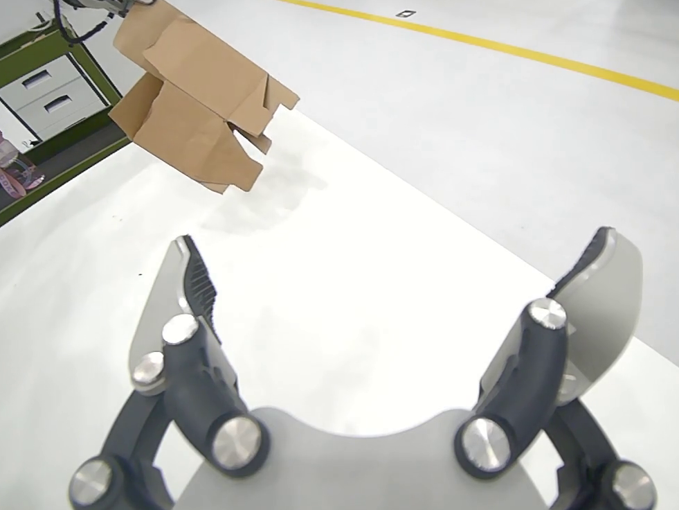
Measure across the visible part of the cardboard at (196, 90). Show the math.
True size ≈ 15.3 cm
Opposite edges: (153, 153), (227, 45)
Size in the image = √((227 - 153)² + (153 - 45)²) = 131 px
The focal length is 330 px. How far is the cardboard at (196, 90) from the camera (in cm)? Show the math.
Depth = focal length × true size / size in the image = 330 × 15.3 / 131 = 38.5 cm
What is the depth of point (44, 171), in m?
0.89
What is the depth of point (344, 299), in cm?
34.8
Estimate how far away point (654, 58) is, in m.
1.58
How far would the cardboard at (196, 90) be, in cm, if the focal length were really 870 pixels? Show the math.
Depth = focal length × true size / size in the image = 870 × 15.3 / 131 = 101.6 cm
